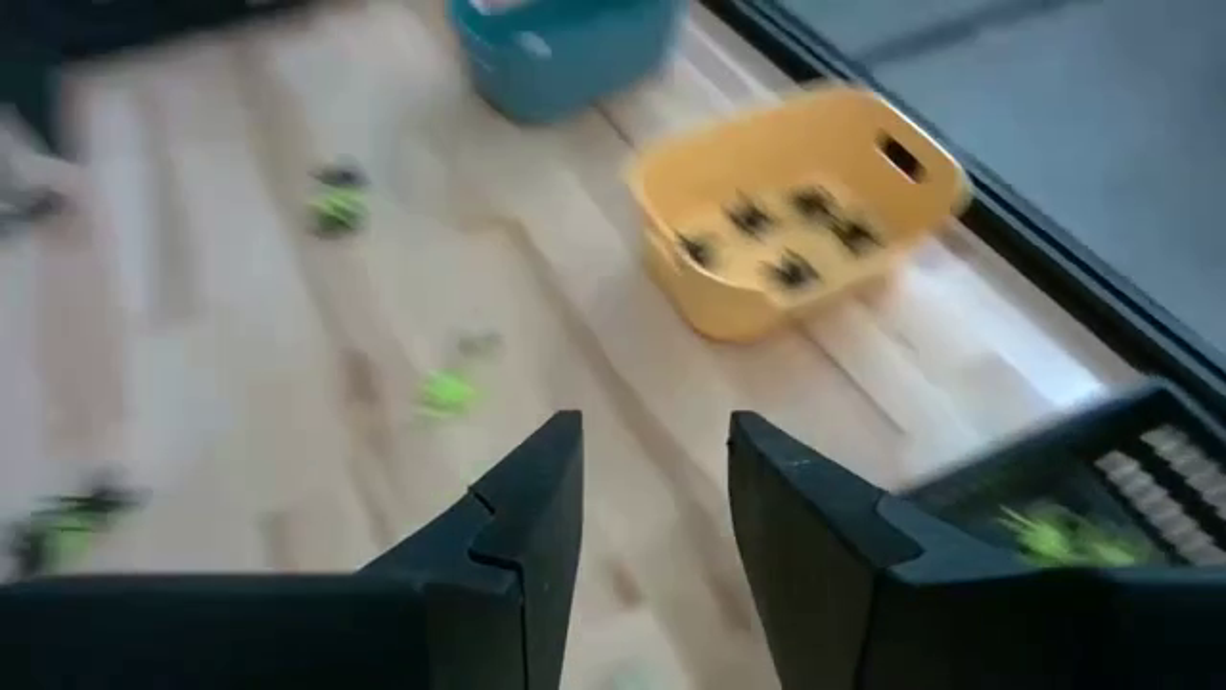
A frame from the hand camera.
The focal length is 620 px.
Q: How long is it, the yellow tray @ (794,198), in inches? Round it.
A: approx. 6 in
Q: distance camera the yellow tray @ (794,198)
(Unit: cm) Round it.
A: approx. 37 cm
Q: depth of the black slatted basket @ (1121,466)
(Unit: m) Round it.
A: approx. 0.26 m
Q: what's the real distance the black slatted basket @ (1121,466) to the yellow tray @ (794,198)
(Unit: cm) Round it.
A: approx. 21 cm
